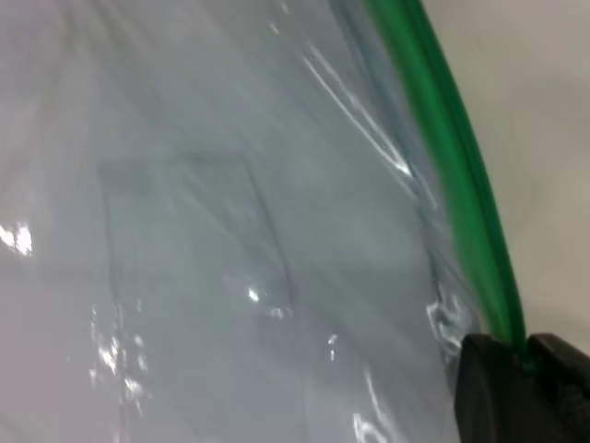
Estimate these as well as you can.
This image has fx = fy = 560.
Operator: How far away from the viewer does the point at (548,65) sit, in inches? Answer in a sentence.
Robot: The image puts the point at (548,65) at a depth of 7.2 inches.
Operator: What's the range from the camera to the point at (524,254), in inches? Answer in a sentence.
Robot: The camera is separated from the point at (524,254) by 6.9 inches.
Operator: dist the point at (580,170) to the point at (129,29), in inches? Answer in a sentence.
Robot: From the point at (580,170) to the point at (129,29) it is 5.9 inches.
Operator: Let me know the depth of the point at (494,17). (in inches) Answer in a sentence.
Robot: In this image, the depth of the point at (494,17) is roughly 7.2 inches.
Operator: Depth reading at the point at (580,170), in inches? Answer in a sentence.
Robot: The point at (580,170) lies at roughly 7.0 inches from the camera.
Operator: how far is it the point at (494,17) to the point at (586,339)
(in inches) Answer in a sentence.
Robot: The actual distance between the point at (494,17) and the point at (586,339) is close to 4.2 inches.
